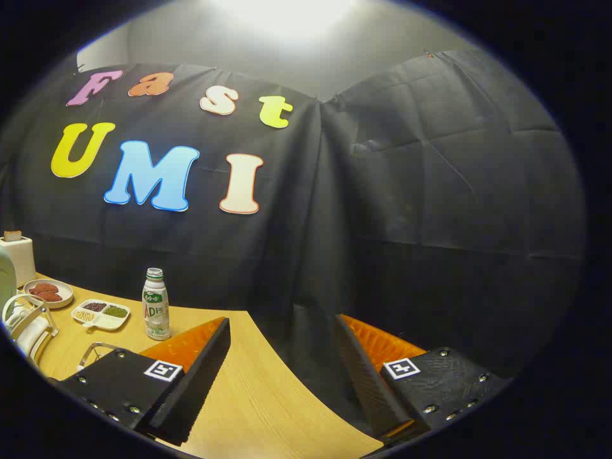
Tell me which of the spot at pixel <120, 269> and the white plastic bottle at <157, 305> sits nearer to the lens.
The white plastic bottle at <157, 305>

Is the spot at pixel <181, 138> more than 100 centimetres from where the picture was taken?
Nope

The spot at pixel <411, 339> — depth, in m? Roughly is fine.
~0.55 metres

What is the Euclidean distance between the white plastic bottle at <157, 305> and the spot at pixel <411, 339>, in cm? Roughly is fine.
~75 centimetres

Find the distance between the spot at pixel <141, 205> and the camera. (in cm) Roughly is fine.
~61 centimetres

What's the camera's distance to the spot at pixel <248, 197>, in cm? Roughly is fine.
~87 centimetres

